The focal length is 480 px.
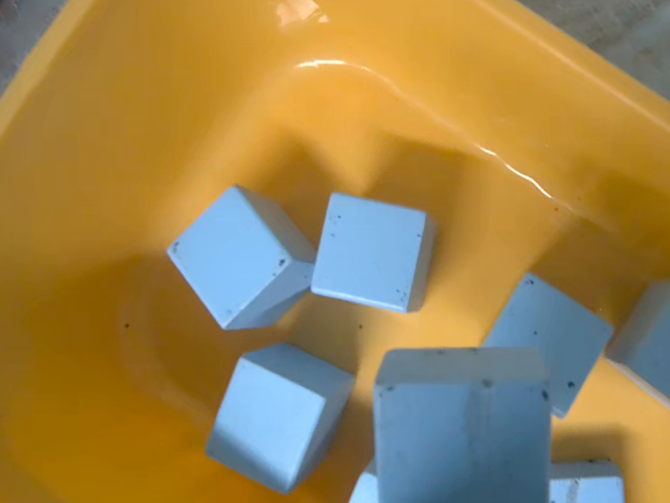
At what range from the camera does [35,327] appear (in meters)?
0.177

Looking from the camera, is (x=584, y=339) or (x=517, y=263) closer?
(x=584, y=339)

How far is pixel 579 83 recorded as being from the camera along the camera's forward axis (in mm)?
110

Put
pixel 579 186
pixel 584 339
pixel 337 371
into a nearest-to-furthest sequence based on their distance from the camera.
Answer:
pixel 584 339
pixel 579 186
pixel 337 371

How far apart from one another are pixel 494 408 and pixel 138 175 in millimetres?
159

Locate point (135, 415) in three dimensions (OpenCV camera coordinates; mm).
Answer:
(-60, 49, 176)

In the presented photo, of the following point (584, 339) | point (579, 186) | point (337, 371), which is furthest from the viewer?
point (337, 371)

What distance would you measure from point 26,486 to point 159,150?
0.339 ft

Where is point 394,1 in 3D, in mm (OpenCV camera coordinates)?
(19, -68, 143)

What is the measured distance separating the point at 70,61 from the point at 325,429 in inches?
4.78

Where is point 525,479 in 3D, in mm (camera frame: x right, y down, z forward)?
(31, 34, 72)

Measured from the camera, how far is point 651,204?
0.127 metres

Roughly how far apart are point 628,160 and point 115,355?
7.04 inches

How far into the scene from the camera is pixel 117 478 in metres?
0.152

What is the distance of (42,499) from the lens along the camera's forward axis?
0.451 ft

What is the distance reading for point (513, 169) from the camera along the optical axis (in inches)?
6.37

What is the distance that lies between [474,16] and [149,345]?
0.152 meters

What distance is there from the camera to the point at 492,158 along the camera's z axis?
0.539ft

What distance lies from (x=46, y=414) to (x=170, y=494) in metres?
0.040

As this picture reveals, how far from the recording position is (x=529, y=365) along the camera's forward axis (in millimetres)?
76

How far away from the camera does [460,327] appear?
163 mm

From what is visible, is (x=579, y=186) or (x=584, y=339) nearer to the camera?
(x=584, y=339)

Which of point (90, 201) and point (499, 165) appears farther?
point (90, 201)
